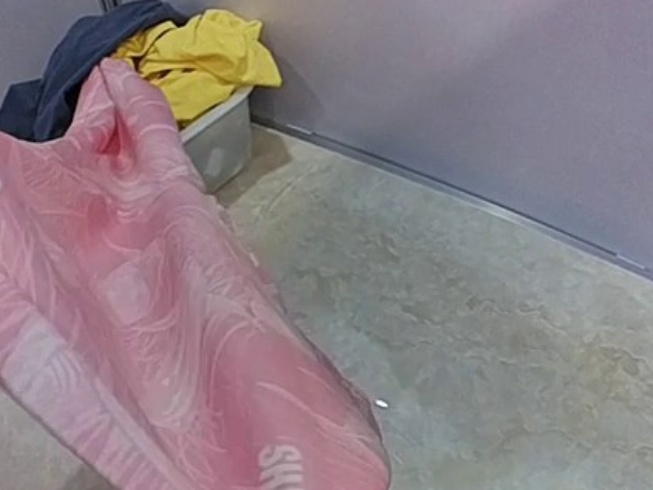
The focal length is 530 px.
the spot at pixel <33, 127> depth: 23 inches
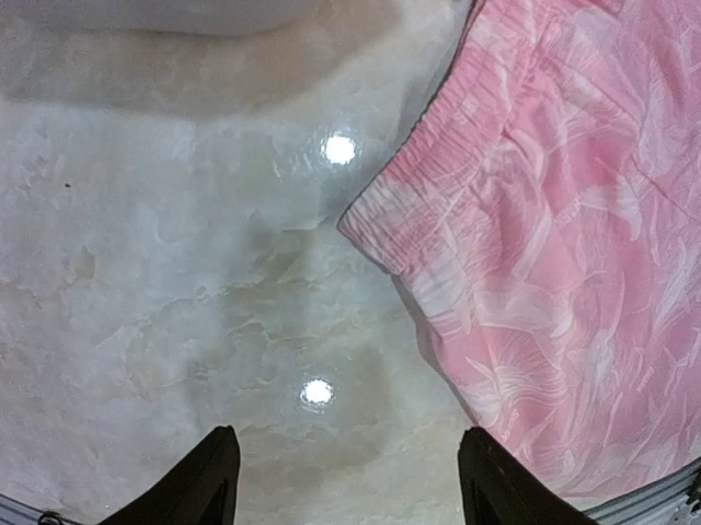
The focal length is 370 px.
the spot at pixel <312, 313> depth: 8 inches
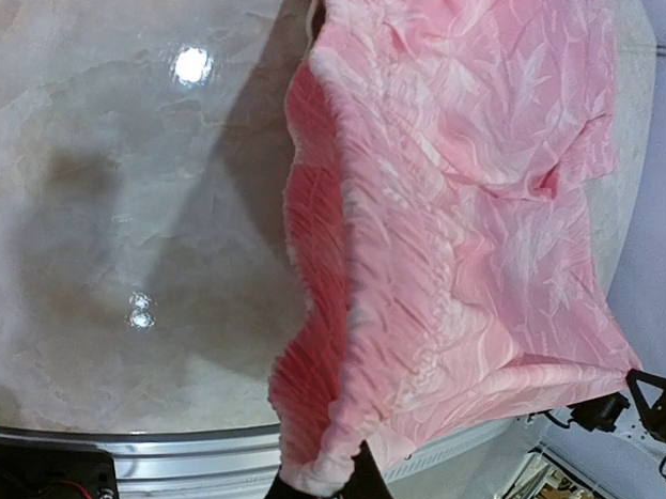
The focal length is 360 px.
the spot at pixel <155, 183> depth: 6 inches
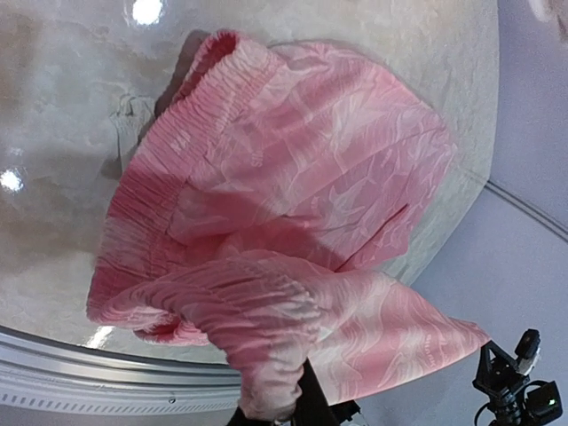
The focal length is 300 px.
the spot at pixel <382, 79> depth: 10 inches
